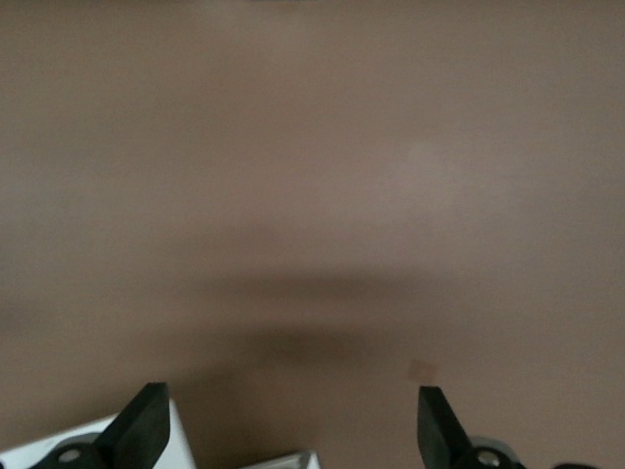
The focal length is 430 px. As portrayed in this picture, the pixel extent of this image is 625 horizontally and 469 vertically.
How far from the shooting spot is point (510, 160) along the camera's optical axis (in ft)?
1.453

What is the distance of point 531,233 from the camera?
0.441 m

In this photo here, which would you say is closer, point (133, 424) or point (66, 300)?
point (133, 424)

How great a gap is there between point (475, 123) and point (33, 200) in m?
0.535

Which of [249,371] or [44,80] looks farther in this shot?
[44,80]

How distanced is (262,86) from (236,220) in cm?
15.5

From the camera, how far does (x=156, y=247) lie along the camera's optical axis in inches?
20.10

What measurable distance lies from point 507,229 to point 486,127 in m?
0.110

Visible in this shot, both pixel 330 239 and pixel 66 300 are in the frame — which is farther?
pixel 66 300

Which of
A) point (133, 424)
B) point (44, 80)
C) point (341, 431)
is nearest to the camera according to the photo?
point (133, 424)

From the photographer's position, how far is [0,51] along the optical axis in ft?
1.768

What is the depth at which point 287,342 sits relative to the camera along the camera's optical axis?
487 mm

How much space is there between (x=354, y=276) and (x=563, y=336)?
230mm

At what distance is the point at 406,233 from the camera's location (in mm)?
462

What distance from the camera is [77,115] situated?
1.718 feet

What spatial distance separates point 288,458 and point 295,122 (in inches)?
15.06

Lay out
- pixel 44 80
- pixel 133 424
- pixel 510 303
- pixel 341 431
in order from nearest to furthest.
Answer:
pixel 133 424 < pixel 510 303 < pixel 341 431 < pixel 44 80

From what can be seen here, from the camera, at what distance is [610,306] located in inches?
16.93

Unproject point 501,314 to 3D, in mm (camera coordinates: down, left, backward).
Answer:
(86, -203, -448)

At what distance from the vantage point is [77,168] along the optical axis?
0.525m

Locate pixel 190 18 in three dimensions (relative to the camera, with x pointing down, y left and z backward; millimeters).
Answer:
(-252, 142, -498)

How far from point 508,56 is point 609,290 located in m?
0.267

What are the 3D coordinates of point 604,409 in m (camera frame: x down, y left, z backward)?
(0.184, -0.309, -0.433)
